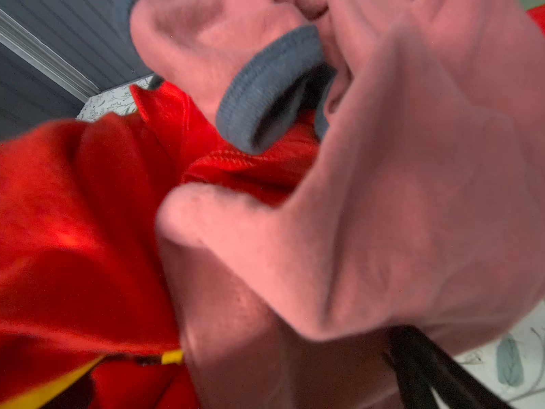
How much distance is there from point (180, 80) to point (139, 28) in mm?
21

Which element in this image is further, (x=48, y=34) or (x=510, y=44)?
(x=48, y=34)

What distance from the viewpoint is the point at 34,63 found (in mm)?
616

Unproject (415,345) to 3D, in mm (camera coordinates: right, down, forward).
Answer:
(50, 46, 80)

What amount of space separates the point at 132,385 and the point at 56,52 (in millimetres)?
885

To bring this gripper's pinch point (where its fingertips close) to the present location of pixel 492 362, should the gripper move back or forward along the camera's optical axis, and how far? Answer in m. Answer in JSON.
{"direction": "forward", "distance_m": 0.053}

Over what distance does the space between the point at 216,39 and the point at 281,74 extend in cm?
2.6

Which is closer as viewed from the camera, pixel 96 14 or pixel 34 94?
pixel 96 14

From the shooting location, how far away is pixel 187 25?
3.15 inches

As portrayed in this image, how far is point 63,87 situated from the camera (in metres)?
0.675

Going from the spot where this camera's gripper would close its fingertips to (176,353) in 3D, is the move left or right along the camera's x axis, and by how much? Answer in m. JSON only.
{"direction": "left", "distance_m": 0.031}

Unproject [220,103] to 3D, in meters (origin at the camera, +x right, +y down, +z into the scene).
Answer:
(-0.017, -0.032, 0.077)

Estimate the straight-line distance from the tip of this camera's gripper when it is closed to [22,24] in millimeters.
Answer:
894

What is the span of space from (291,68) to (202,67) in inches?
1.15

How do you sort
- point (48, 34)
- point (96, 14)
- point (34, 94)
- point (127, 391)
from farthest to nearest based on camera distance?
point (34, 94), point (48, 34), point (96, 14), point (127, 391)

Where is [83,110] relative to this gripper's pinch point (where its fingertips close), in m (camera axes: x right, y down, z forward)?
(-0.538, -0.299, 0.569)

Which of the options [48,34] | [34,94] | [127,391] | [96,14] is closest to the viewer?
[127,391]

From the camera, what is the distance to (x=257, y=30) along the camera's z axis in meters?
0.079

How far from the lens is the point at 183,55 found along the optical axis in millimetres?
77

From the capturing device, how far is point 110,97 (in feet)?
2.026

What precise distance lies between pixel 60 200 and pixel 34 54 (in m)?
0.854

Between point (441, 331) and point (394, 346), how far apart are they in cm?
1.9

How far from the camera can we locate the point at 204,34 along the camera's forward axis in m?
0.079

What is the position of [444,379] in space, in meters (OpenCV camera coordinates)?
(0.051, 0.048, 0.067)

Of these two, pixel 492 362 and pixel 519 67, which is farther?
pixel 492 362

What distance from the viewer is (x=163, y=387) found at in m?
0.072

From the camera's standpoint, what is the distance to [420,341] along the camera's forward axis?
79mm
